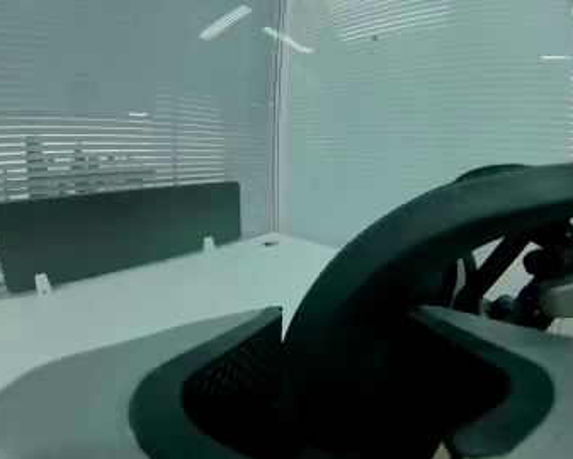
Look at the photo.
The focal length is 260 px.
depth from camera for the spot at (519, 96) -> Around 46.9 cm.
Is the spot at (335, 225) at less than 80 cm from the camera? Return a boolean. -> False
The spot at (274, 102) and the spot at (487, 158): which of them is farther from the lens? -> The spot at (274, 102).
which is nearer, the spot at (305, 283) or the spot at (267, 87) -> The spot at (305, 283).
what depth is the spot at (524, 92) at -> Around 45.6 cm.
Distance, the spot at (524, 92) to the spot at (335, 225)? -> Around 81.1 cm.
Give the 3D distance separating the spot at (305, 283) and the spot at (519, 96). -> Around 85.1 cm.
What is the true 3D distance from the spot at (274, 102) to the spot at (487, 158)? -> Around 93.5 cm.
